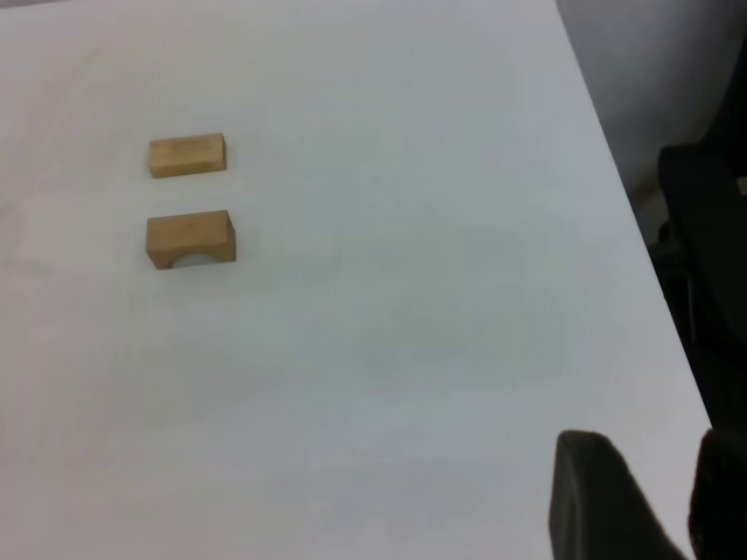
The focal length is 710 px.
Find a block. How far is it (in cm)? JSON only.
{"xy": [206, 232], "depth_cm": 52.9}
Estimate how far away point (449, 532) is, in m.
0.450
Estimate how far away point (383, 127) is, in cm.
61.4
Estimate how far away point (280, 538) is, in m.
0.451
